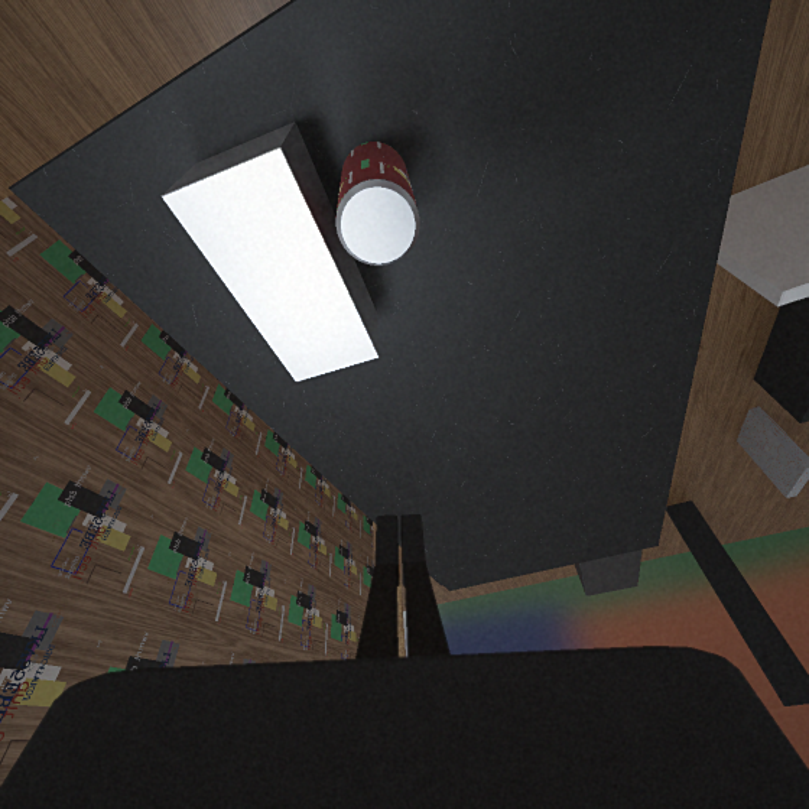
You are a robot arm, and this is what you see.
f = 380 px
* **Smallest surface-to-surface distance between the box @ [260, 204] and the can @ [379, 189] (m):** 0.018
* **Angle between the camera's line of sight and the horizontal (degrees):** 44
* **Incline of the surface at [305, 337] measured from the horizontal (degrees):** 0
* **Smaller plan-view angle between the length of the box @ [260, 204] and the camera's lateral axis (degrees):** 73
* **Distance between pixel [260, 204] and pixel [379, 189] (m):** 0.101
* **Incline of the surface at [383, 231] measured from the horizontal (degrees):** 0
